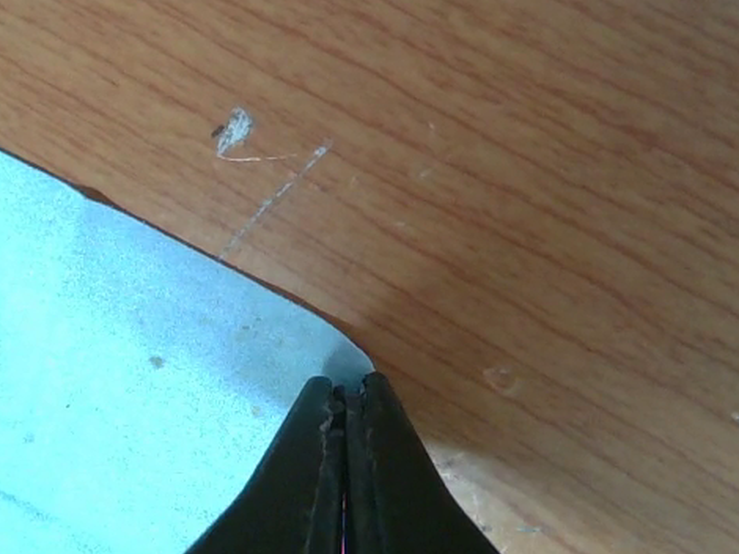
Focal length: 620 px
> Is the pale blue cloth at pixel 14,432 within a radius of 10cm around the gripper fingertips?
Yes
